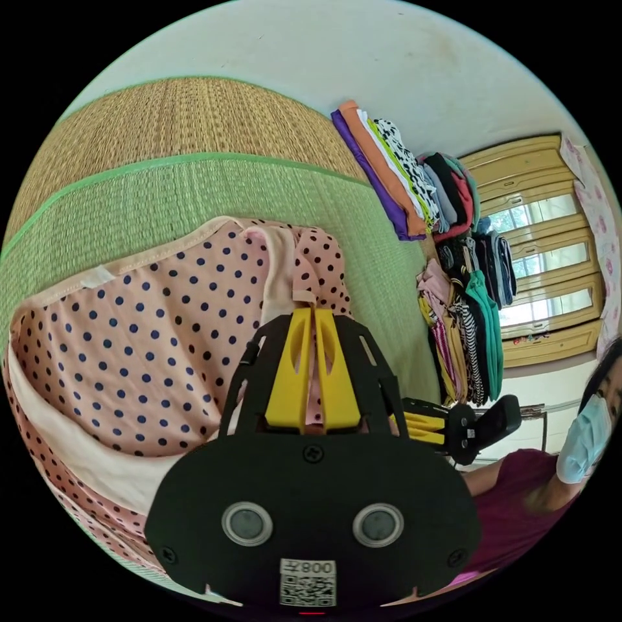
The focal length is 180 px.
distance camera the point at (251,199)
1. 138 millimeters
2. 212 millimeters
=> 2. 212 millimeters
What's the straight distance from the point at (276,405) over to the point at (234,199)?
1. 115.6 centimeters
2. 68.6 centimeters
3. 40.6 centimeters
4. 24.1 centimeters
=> 4. 24.1 centimeters
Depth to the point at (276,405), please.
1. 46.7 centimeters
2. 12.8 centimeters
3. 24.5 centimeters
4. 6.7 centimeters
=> 4. 6.7 centimeters
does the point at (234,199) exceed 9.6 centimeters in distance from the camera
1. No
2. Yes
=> 2. Yes
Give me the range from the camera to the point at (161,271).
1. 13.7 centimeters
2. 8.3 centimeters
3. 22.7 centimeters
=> 1. 13.7 centimeters
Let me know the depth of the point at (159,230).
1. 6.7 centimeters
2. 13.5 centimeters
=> 2. 13.5 centimeters
